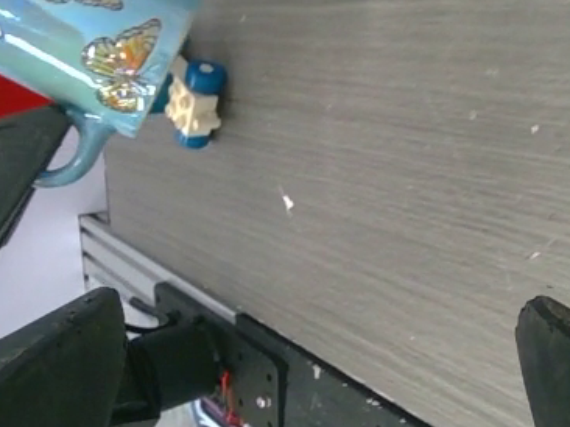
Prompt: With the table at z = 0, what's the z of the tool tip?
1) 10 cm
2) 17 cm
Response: 2

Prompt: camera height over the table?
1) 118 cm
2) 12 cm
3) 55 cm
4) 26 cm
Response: 4

